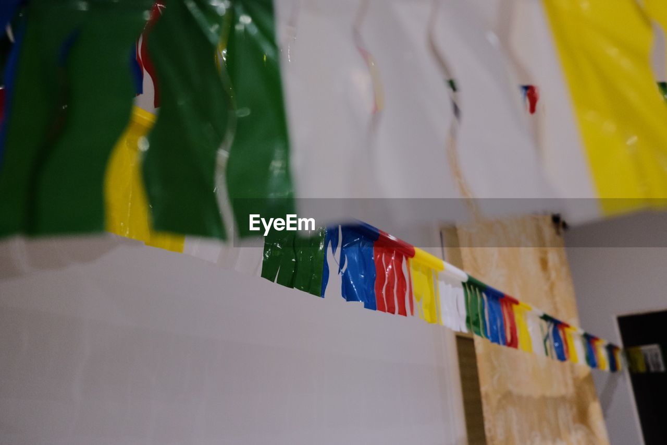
The range from the camera to the colorful flag string at x=427, y=292 is 3.74 m.
